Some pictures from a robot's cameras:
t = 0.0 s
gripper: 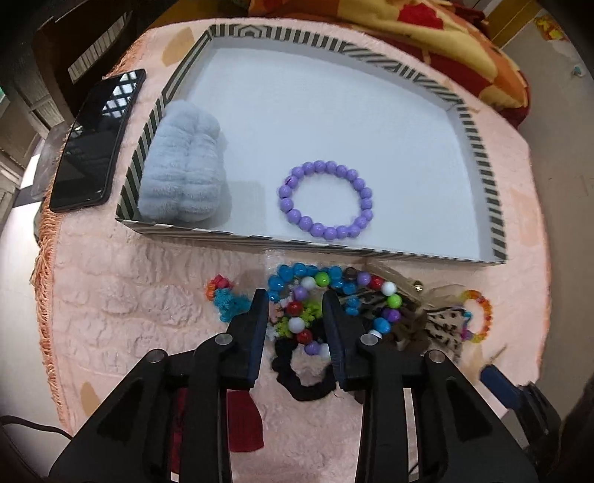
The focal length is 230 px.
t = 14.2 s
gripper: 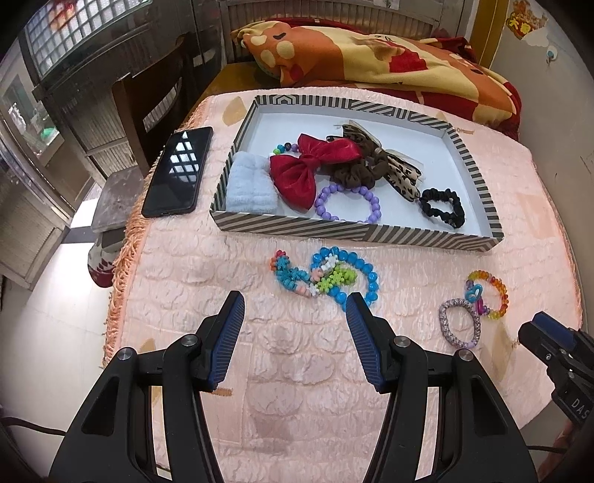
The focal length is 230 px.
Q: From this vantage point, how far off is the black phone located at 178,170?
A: 0.27 meters
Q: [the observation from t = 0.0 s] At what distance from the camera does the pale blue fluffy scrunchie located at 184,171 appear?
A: 0.11 meters
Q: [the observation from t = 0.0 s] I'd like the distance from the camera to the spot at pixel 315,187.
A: 0.17 meters
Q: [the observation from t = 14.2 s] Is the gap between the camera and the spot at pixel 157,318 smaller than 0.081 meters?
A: nope
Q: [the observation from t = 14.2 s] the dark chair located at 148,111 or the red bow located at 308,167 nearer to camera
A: the red bow
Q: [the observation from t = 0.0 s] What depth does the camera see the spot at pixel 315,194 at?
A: 0.17 meters
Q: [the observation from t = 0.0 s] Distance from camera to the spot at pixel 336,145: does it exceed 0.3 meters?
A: nope
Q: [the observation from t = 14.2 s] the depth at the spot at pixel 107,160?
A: 0.79 meters
